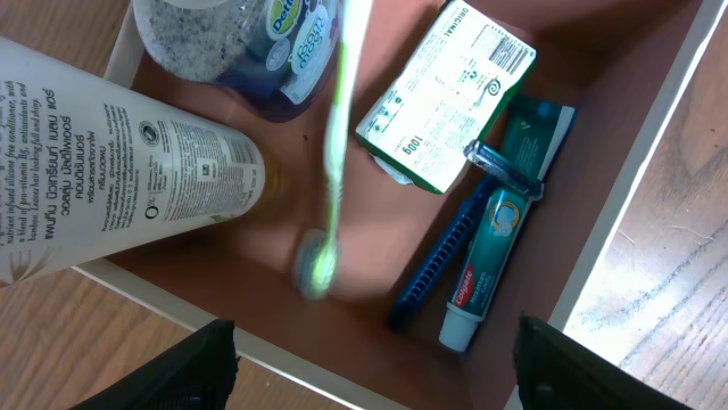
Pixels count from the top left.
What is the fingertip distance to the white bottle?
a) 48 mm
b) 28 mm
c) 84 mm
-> c)
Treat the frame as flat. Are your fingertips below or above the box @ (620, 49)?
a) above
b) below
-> b)
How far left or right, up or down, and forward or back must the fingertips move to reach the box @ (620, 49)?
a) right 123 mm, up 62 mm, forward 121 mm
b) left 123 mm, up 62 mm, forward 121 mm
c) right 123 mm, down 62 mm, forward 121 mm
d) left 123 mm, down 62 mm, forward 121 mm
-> a)
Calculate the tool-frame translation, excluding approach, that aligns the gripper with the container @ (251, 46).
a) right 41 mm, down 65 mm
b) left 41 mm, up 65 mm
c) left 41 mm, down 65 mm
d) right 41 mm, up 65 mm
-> b)
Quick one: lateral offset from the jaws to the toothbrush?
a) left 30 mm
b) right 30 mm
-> a)
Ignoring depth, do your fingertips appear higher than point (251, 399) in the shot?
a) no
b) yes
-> b)
